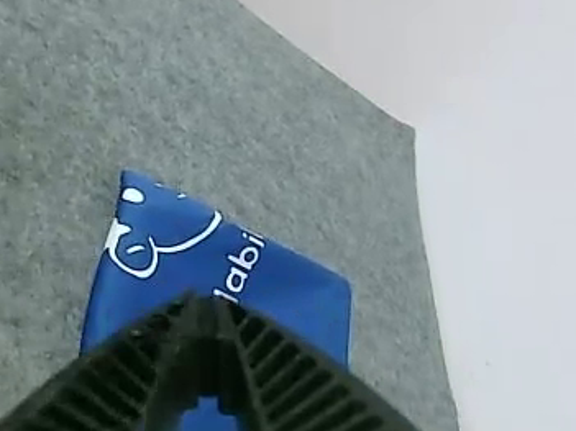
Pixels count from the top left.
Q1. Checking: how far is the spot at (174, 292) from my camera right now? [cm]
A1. 40.5 cm

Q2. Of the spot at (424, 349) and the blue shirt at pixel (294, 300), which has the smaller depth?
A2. the blue shirt at pixel (294, 300)

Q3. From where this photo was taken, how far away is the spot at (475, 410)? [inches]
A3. 25.8 in

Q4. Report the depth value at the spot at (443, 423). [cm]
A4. 60.1 cm

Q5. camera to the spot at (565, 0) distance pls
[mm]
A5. 724 mm

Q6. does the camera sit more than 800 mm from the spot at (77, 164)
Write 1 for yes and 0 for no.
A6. 0

